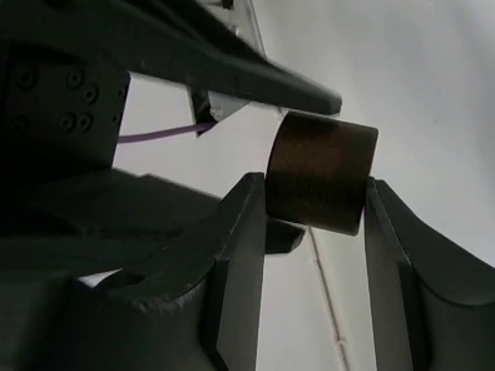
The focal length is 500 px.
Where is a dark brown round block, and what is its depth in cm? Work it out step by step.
Pixel: (320, 162)
Edges: (307, 225), (330, 120)
Size in pixels = √((330 - 307)² + (225 - 120)²) = 107 px
Real size ≈ 3.3 cm
Depth = focal length · real size / size in pixels = 500 · 3.3 / 107 = 15.4 cm
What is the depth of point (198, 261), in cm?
8.4
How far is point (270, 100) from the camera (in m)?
0.139
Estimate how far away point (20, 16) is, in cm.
10.7
